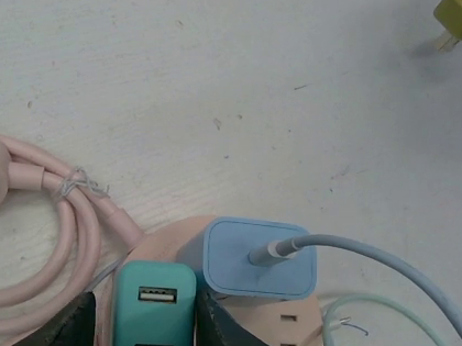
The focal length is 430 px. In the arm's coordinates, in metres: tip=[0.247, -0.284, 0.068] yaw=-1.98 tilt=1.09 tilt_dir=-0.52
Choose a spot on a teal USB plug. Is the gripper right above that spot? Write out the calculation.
Teal USB plug: pixel (154, 324)
Going straight down, the gripper lands at: (146, 299)
Gap right in the picture: about 0.002 m
Gap up in the picture: about -0.009 m
Picture right, in the arm's axes = (cos(yaw), sin(yaw)) = (cos(-1.98), sin(-1.98)) = (-0.398, -0.917)
Picture up, in the arm's axes = (-sin(yaw), cos(yaw)) = (0.917, -0.398)
Move = gap right * picture right + gap up * picture up = 0.002 * (-0.398, -0.917) + (-0.009) * (0.917, -0.398) = (-0.009, 0.002) m
Goal = tip + move = (0.247, -0.284) + (-0.009, 0.002) = (0.238, -0.282) m
Length of the move = sqrt((-0.009)^2 + 0.002^2) = 0.009 m
Lined up (within 0.02 m)? 0.009 < 0.02, so yes
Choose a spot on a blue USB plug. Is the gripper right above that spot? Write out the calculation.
Blue USB plug: pixel (260, 258)
Going straight down, the gripper lands at: (146, 299)
Gap right in the picture: about 0.036 m
Gap up in the picture: about 0.012 m
Picture right, in the arm's axes = (cos(yaw), sin(yaw)) = (cos(-1.98), sin(-1.98)) = (-0.398, -0.917)
Picture up, in the arm's axes = (-sin(yaw), cos(yaw)) = (0.917, -0.398)
Move = gap right * picture right + gap up * picture up = 0.036 * (-0.398, -0.917) + 0.012 * (0.917, -0.398) = (-0.003, -0.038) m
Goal = tip + move = (0.247, -0.284) + (-0.003, -0.038) = (0.244, -0.322) m
Length of the move = sqrt((-0.003)^2 + (-0.038)^2) = 0.038 m
Lined up (within 0.02 m)? 0.038 >= 0.02, so no
